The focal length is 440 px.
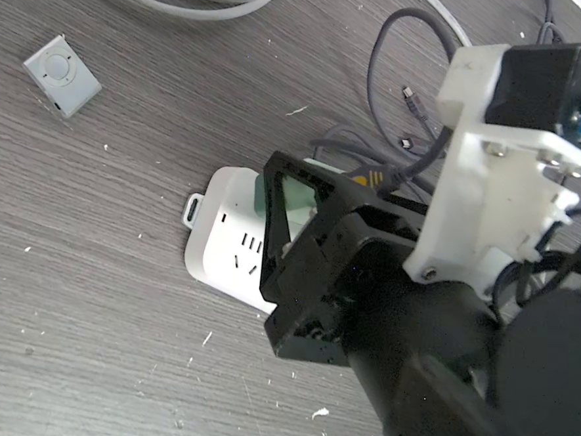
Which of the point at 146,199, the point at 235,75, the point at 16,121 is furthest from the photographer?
the point at 235,75

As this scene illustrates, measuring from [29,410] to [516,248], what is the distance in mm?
242

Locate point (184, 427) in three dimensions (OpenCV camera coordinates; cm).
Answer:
(-7.0, 12.3, 29.5)

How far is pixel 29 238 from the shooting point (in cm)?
22.9

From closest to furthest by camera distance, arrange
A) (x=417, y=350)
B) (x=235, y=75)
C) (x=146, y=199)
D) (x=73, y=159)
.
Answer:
1. (x=417, y=350)
2. (x=73, y=159)
3. (x=146, y=199)
4. (x=235, y=75)

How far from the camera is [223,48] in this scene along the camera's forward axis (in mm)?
310

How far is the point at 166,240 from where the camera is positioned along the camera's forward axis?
0.28 meters

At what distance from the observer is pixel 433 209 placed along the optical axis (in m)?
0.18

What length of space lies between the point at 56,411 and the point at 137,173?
0.443 ft

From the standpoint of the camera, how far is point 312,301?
0.593 feet

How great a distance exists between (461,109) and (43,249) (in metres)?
0.22

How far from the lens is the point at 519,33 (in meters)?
0.57

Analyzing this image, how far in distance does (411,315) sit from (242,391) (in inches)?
7.25

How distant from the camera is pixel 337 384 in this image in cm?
37.8

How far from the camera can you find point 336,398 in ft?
1.24

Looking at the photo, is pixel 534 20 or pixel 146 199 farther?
pixel 534 20

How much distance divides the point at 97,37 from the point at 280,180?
0.14 m

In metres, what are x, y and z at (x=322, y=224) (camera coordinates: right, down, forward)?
(0.011, 0.001, 0.187)

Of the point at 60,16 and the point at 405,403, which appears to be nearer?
the point at 405,403

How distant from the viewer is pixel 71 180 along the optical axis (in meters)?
0.24

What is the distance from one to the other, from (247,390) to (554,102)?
0.24 metres

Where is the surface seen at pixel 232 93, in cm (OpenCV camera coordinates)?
(-4.3, -8.6, 31.5)
